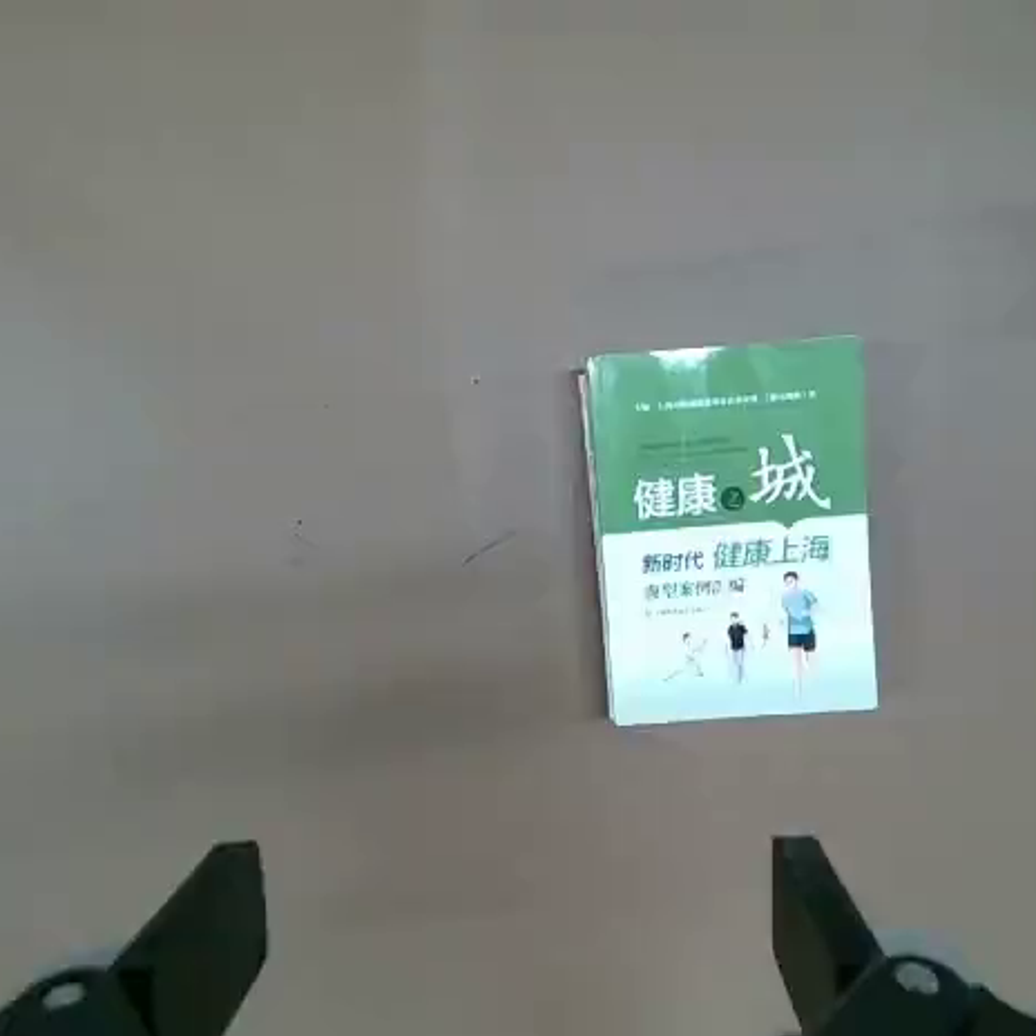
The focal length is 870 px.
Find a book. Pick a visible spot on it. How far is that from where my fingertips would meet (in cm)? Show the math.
Where the fingertips would meet: pixel (524, 842), depth ≈ 15.6 cm
Book: pixel (726, 452), depth ≈ 55.0 cm
Forward = object depth − fingertip depth = 55.0 − 15.6 = 39.4 cm
Right of the fingertips ≈ 10.7 cm
Down from the fingertips ≈ -11.0 cm
Total distance = √(forward² + right² + down²) = √(39.4² + 10.7² + (-11.0)²) = 42.3 cm
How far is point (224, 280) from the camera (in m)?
0.580
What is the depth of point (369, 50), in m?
0.566
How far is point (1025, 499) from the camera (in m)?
0.597
